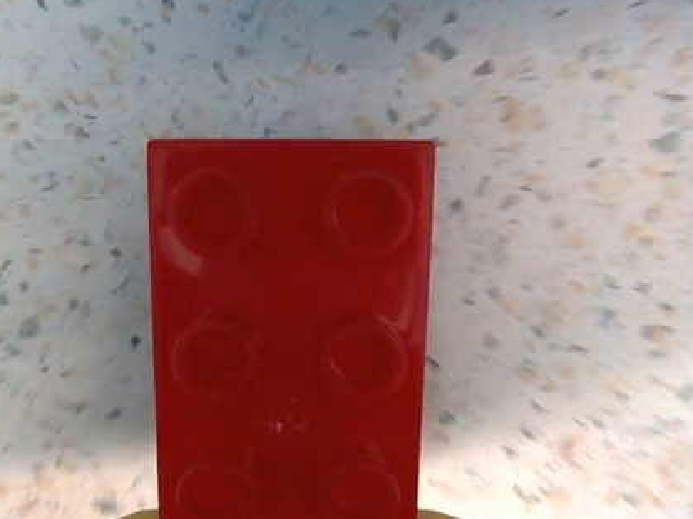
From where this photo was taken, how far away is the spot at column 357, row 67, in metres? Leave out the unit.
0.109
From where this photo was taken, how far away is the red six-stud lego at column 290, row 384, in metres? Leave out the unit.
0.074
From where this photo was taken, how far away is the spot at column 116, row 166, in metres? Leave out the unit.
0.107
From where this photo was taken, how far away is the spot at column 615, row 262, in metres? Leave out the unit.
0.115
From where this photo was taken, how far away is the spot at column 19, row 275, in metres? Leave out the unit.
0.108
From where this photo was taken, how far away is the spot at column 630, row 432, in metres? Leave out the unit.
0.119
